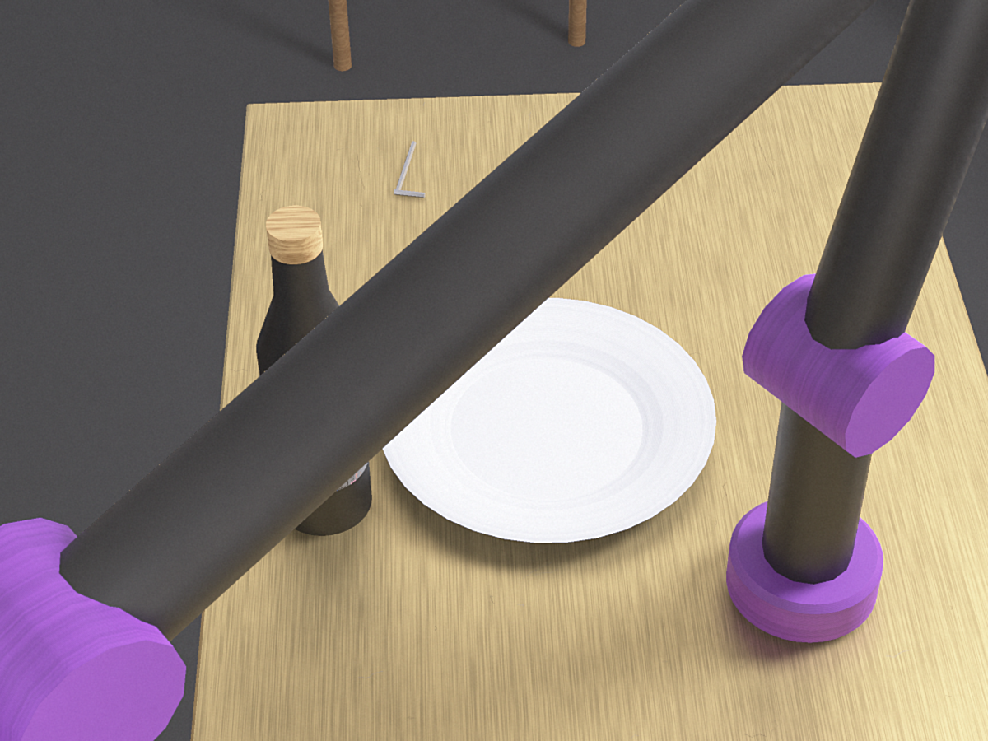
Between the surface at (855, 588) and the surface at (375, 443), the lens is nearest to the surface at (375, 443).
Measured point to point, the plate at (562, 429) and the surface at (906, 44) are 418 millimeters apart.
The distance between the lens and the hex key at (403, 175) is 1412 millimeters.
